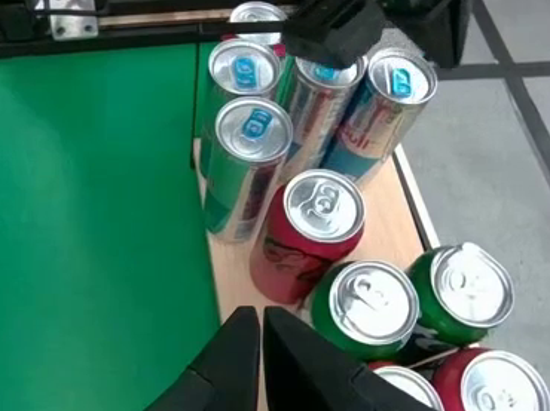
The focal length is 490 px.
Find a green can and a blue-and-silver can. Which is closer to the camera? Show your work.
Green can: at (363, 301), depth ≈ 28.9 cm
Blue-and-silver can: at (393, 97), depth ≈ 34.7 cm
Depths: 28.9 < 34.7
Closer to the camera: green can
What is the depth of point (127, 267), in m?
0.460
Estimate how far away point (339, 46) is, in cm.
25.2
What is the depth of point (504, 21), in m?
1.804
